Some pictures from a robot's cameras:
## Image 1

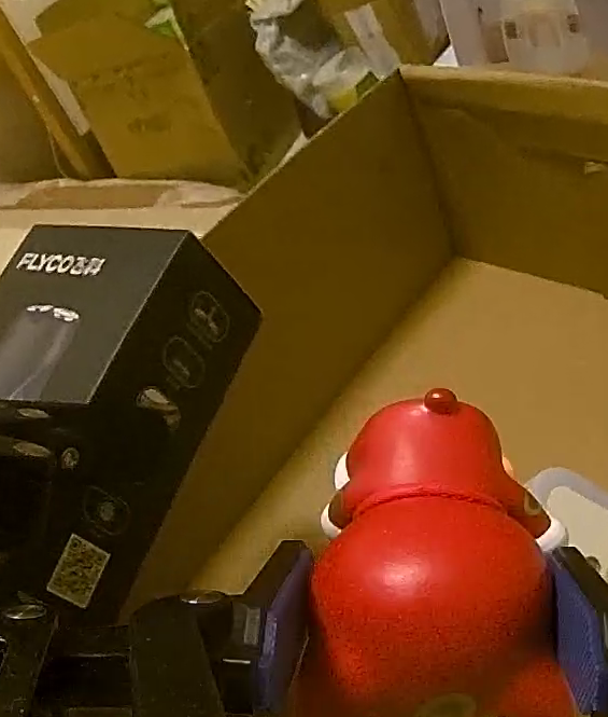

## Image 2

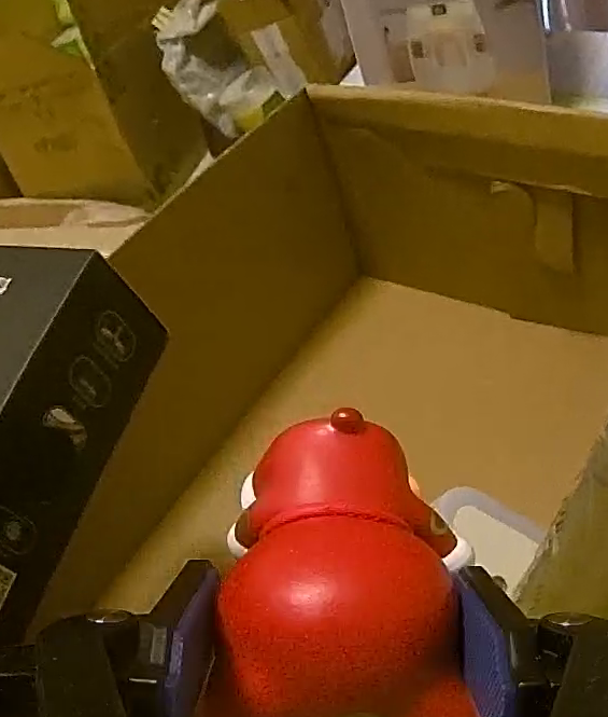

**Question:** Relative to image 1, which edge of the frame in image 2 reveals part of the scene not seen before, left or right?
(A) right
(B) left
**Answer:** A

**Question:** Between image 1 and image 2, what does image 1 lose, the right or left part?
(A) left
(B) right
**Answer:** B

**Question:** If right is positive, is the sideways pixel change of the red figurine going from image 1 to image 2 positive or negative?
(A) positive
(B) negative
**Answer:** B

